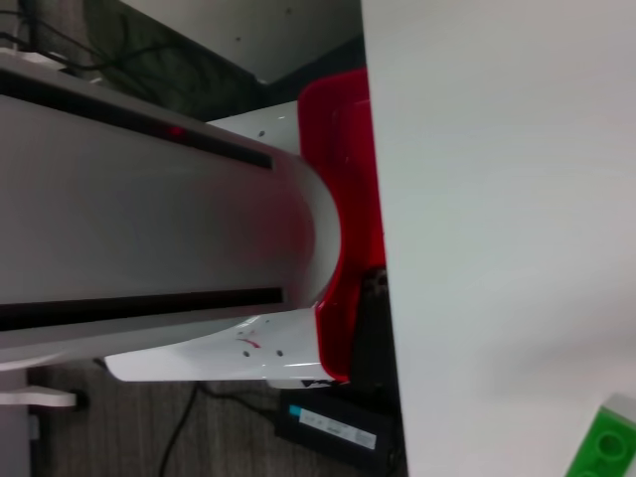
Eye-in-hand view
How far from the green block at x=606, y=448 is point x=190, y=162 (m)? about 0.433 m
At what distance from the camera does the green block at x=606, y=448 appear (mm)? about 209 mm
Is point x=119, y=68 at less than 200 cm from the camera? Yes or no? yes
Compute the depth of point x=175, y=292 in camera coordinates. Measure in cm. about 53.3 cm
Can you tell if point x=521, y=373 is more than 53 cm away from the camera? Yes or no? no
